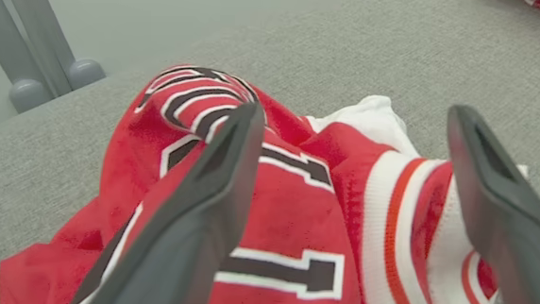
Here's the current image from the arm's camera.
For this image, determine the depth of the jersey at 304,221. Measure in millimetres.
Answer:
122
For this image, determine the depth of the spot at 243,159. Measure in millimetres.
Answer:
90
For this image, determine the depth of the spot at 419,44. Measure in millimetres.
Answer:
325
For this image, determine the depth of the spot at 389,237. Measure in millimetres.
Answer:
128
For this image, determine the depth of the spot at 535,80. Measure in millimetres.
Answer:
279
For this image, determine the depth of the spot at 432,131. Measure in millimetres.
Answer:
257
